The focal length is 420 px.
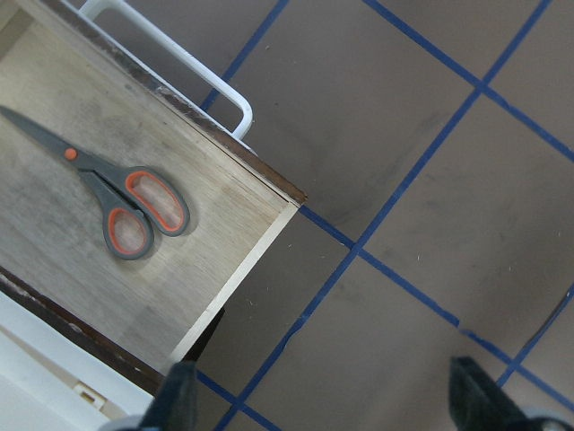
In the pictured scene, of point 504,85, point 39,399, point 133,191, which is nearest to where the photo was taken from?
point 39,399

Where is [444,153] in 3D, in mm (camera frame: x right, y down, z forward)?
(183, -74, 489)

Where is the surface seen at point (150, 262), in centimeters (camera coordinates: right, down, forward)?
(-12.4, 4.1, 37.5)

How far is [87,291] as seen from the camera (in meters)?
0.373

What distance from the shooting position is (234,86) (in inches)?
19.27

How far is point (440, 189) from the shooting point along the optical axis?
1.611 ft

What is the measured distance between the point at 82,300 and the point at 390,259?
13.04 inches

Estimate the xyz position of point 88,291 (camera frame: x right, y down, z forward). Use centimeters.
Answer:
(-17.9, 6.7, 37.3)

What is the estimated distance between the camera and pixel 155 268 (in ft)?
1.232

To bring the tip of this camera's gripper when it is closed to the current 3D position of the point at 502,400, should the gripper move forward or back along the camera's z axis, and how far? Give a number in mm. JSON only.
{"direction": "back", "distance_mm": 46}

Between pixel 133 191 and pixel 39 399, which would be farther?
pixel 133 191

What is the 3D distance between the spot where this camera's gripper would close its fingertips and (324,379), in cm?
37.6

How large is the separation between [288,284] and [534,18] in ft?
1.378

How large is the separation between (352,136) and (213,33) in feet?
0.665

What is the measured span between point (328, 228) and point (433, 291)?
147mm

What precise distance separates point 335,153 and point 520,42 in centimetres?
24.7

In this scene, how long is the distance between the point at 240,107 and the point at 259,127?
0.148 m

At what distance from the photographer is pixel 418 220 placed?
494mm

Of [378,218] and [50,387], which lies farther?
[378,218]

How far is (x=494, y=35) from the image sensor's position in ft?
1.571

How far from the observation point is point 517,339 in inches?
19.69

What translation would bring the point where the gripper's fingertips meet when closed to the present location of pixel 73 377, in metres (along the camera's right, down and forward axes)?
(-0.149, 0.045, 0.105)

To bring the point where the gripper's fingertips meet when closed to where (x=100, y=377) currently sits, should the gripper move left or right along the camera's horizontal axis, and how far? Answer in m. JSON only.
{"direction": "left", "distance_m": 0.137}

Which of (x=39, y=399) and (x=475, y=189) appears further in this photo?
(x=475, y=189)

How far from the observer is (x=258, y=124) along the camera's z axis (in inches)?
19.35

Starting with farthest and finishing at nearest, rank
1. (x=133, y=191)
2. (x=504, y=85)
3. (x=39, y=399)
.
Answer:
1. (x=504, y=85)
2. (x=133, y=191)
3. (x=39, y=399)

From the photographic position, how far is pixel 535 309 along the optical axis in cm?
49.7
